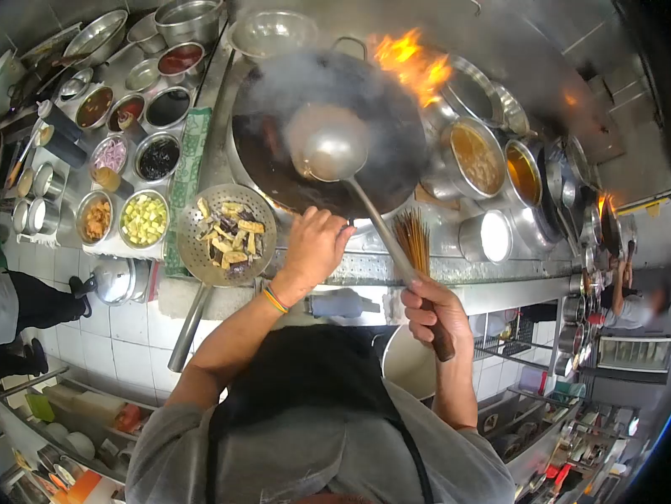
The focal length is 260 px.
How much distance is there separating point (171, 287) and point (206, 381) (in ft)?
0.942

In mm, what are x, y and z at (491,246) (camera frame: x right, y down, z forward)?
(469, -12, 677)

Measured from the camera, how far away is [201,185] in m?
0.606

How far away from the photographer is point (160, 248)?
0.552m

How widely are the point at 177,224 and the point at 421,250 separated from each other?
61.8cm

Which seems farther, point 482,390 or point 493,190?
point 482,390

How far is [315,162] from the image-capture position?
56.3 cm

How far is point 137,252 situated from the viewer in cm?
53.6

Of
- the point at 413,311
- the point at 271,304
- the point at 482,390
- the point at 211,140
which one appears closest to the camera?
the point at 413,311

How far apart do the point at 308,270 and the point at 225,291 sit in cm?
26.4

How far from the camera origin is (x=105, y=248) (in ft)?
1.688

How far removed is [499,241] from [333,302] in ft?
1.824

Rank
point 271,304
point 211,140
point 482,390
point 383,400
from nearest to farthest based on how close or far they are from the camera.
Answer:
point 383,400, point 271,304, point 211,140, point 482,390

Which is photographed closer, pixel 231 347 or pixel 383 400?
pixel 383 400

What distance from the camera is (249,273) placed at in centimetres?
55.9

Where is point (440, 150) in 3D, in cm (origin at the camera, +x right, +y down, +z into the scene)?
(27.6, -25.7, 59.1)

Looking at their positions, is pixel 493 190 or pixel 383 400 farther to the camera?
pixel 493 190

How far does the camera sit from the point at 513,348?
65.33 inches

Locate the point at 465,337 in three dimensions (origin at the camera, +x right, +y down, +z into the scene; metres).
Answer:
(0.190, 0.124, 0.327)

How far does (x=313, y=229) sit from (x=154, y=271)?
0.914 m

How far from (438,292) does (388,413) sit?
17.5 cm

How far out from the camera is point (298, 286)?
15.07 inches

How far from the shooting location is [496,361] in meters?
1.620
